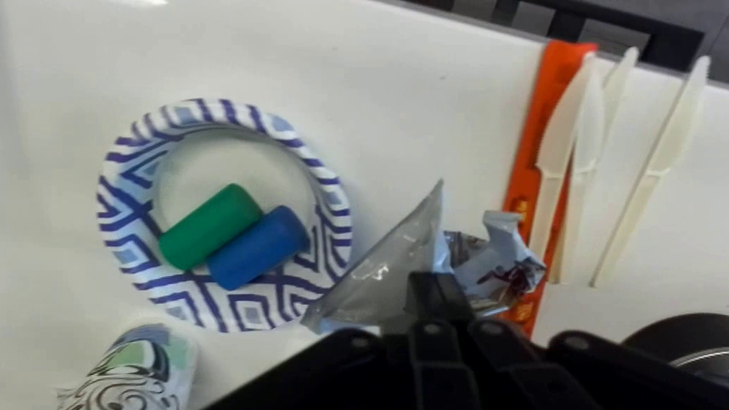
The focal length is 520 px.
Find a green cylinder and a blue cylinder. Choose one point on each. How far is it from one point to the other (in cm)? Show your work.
Green cylinder: pixel (209, 226), depth ≈ 31.1 cm
Blue cylinder: pixel (259, 247), depth ≈ 31.7 cm
Gap across the image ≈ 3.2 cm
Depth gap = 31.7 − 31.1 = 0.6 cm
Straight-line distance = √(gap across the image² + depth gap²) = √(3.2² + 0.6²) = 3.3 cm
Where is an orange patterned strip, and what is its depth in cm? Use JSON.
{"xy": [531, 133], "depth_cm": 29.6}
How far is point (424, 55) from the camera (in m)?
0.281
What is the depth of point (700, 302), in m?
0.354
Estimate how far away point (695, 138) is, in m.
0.296
